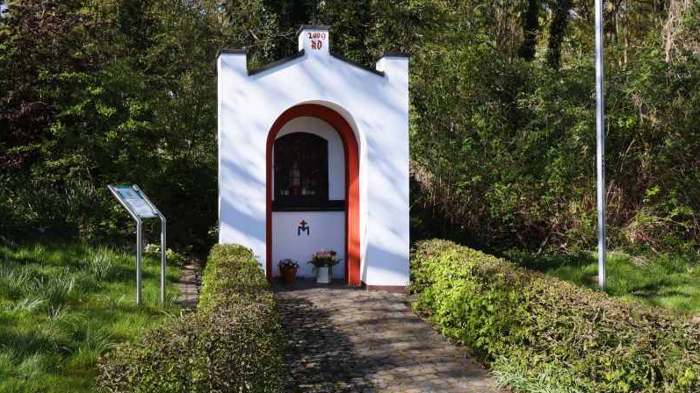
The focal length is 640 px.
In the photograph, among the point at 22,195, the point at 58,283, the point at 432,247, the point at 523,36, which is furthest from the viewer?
the point at 523,36

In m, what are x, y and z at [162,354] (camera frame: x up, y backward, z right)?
(-0.91, -3.67, -1.08)

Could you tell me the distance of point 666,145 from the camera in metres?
11.6

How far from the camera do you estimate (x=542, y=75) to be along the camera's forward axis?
41.5ft

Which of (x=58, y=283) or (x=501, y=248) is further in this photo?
(x=501, y=248)

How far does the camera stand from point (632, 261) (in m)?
11.0

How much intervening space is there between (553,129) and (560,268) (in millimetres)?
3073

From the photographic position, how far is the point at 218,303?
16.7 ft

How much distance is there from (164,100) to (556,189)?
7.60 meters

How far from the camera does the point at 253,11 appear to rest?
14.7 metres

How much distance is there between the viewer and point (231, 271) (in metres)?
6.32

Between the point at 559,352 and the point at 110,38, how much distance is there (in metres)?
13.5

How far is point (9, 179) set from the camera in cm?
1039

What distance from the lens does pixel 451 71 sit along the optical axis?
12.9 m

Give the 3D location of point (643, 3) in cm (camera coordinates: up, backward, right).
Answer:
(541, -1831, 819)

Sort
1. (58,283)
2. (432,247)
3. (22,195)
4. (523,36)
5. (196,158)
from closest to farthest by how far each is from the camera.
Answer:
(58,283), (432,247), (22,195), (196,158), (523,36)

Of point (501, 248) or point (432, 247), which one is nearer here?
point (432, 247)

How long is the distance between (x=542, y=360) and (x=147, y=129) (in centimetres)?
776

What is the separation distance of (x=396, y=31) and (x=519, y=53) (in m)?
3.19

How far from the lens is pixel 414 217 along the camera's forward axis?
42.1 ft

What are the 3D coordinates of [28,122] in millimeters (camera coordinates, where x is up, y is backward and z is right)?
(1291, -10840, -5599)

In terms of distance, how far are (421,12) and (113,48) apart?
696 centimetres

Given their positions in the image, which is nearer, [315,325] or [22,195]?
[315,325]
